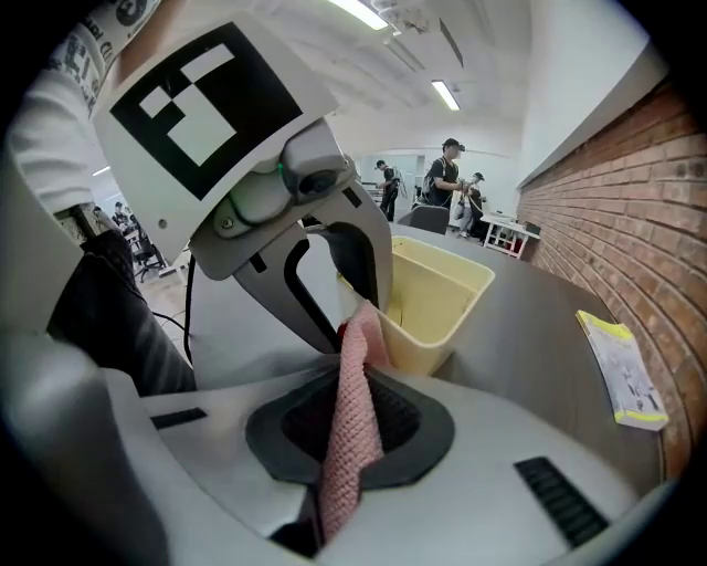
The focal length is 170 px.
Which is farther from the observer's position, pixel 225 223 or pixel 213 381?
pixel 213 381

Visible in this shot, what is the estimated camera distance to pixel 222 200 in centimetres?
7.2

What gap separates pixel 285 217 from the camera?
0.100 m

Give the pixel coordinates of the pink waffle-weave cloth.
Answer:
[350, 442]

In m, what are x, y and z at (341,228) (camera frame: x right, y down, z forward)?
(-0.010, -0.038, 0.119)

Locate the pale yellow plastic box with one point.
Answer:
(424,338)

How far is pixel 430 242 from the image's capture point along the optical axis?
0.538 metres

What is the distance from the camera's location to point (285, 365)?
15.8cm

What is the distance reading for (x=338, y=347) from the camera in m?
0.134

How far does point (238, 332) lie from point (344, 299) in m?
0.158

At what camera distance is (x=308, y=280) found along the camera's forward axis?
0.319 m

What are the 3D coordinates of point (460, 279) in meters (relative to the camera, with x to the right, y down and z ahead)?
(0.112, 0.000, 0.161)

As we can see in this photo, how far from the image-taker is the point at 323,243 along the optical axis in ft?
1.664

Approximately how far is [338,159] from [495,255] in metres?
0.623

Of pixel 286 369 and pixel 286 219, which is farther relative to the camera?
pixel 286 369

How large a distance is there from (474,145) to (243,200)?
5702 millimetres

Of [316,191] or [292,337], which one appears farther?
[292,337]

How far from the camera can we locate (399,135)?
417.8cm

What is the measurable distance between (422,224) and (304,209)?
131.2 cm
